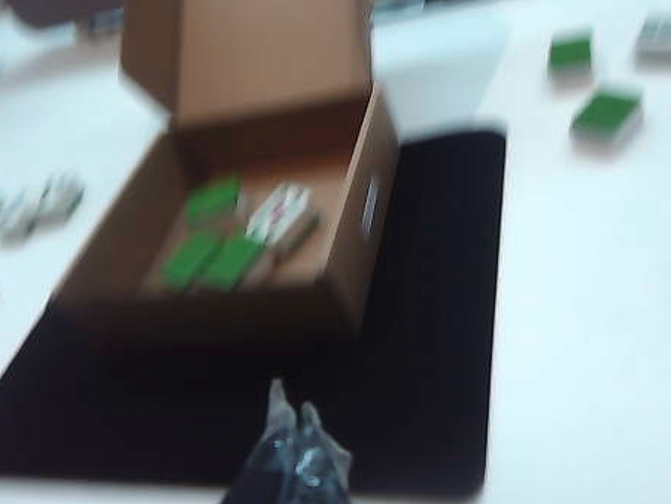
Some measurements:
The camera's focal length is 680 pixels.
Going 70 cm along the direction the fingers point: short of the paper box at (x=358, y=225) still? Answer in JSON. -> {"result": false}
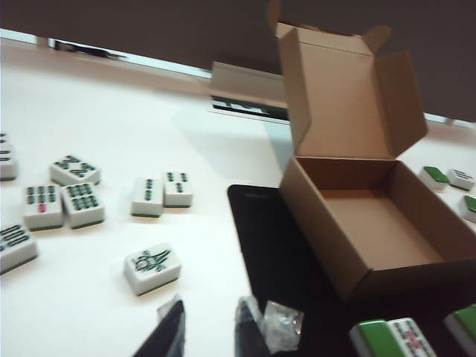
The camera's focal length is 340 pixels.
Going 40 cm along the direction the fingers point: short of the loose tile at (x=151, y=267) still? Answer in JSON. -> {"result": false}
